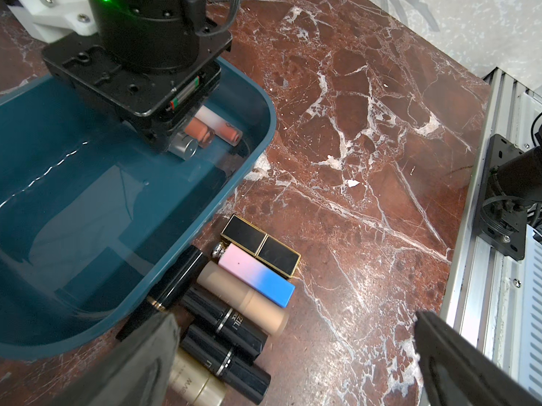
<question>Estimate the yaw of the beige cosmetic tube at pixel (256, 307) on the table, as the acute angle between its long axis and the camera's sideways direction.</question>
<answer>32 degrees</answer>
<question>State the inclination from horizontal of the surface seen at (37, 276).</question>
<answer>1 degree</answer>
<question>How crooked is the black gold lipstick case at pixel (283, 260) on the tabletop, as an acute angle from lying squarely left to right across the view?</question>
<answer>30 degrees</answer>
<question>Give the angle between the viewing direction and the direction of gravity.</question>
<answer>24 degrees</answer>
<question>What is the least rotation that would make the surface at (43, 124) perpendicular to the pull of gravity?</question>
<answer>85 degrees</answer>
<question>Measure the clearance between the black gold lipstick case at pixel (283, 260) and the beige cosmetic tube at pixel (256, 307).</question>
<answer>2.2 cm</answer>
